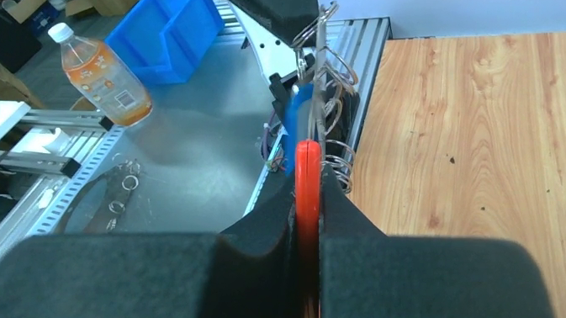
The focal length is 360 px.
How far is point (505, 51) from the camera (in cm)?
56.6
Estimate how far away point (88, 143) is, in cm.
69.6
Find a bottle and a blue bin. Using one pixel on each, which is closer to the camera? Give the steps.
Bottle: pixel (100, 76), depth: about 61.0 cm
Blue bin: pixel (162, 38), depth: about 67.4 cm
Depths: 61.0 < 67.4
Closer: bottle
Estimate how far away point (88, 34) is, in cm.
326.2
